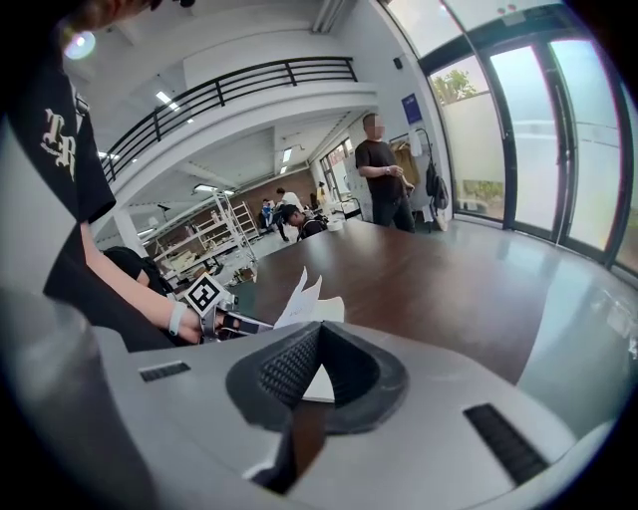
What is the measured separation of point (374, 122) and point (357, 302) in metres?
1.594

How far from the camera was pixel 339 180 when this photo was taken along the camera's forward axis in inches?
203.39

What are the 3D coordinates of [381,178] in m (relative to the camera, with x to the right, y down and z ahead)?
(0.589, -0.714, 1.342)

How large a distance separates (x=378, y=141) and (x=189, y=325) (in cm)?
181.2

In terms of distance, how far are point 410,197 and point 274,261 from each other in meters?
2.836

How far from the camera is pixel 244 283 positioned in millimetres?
2635

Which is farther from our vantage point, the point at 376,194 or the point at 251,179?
the point at 251,179

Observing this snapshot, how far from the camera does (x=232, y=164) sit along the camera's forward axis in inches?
143.61

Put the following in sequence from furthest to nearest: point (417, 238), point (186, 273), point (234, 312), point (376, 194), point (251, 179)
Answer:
point (251, 179) > point (186, 273) > point (376, 194) > point (417, 238) > point (234, 312)

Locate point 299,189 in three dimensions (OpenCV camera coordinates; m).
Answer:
(-0.815, -2.311, 5.384)

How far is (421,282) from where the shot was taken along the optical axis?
0.407 meters

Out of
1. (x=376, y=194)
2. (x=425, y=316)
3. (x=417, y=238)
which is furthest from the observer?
(x=376, y=194)

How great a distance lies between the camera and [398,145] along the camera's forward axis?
2.023 metres

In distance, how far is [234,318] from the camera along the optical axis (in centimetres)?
25.1

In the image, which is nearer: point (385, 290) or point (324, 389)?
point (324, 389)

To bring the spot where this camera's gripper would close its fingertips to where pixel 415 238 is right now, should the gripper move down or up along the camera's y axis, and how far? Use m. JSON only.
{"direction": "up", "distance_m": 0.113}

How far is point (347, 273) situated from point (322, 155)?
5702 mm

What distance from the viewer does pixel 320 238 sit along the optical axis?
41.30 inches

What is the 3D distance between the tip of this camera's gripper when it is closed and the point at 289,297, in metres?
0.476

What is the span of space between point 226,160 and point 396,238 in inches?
175.70

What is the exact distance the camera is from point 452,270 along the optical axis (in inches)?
15.52

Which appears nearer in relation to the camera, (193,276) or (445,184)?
(445,184)

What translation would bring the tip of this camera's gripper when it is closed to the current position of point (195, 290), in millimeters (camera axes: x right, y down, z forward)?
(-236, 23, 132)

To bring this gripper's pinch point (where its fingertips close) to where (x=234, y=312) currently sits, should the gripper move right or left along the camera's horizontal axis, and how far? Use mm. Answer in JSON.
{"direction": "left", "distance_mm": 163}

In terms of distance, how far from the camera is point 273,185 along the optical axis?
16.745ft

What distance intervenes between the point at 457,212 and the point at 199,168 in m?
5.454

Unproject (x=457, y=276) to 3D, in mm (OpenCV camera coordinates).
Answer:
(414, 77, 365)
